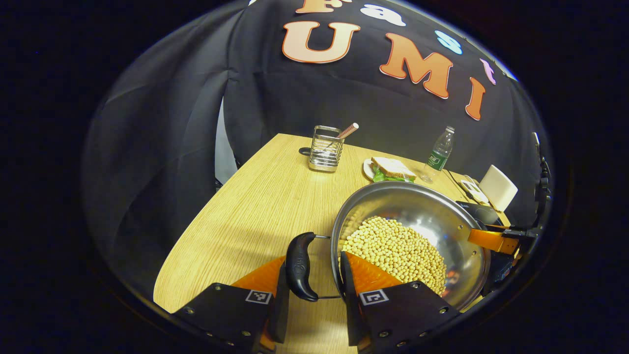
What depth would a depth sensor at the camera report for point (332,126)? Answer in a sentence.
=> It's 631 millimeters away.
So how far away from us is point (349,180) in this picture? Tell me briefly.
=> Somewhere near 334 millimeters.
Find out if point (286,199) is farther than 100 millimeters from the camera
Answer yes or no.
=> yes
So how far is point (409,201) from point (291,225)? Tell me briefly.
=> ~190 millimeters
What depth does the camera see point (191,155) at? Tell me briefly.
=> 486 millimeters, roughly.
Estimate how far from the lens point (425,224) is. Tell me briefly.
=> About 215 millimeters.
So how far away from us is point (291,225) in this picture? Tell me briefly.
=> 200 millimeters.
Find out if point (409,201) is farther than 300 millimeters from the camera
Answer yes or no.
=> no
